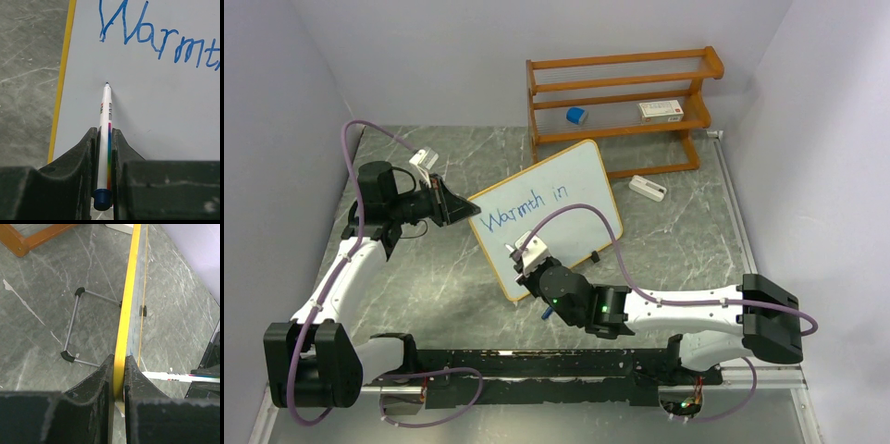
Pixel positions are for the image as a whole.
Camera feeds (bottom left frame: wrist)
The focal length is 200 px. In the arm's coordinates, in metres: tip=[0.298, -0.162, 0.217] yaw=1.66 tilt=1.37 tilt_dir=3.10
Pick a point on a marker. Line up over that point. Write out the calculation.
Marker: at (183, 377)
Where the gripper would land: (48, 393)
Error right in the image ≈ 0.120 m
Error up in the image ≈ 0.010 m
Image right, in the arm's axes = (cos(yaw), sin(yaw)) = (cos(1.66), sin(1.66)) = (-0.089, 0.996)
Image up, in the arm's axes = (-sin(yaw), cos(yaw)) = (-0.996, -0.089)
Move = error right × image right + error up × image up = 0.120 × (-0.089, 0.996) + 0.010 × (-0.996, -0.089) = (-0.021, 0.119) m
Target = tip + move = (0.298, -0.162) + (-0.021, 0.119) = (0.277, -0.043) m
Distance to move = √((-0.021)² + 0.119²) = 0.121 m
Lined up before moving (within 0.02 m)? 0.121 ≥ 0.02, so no
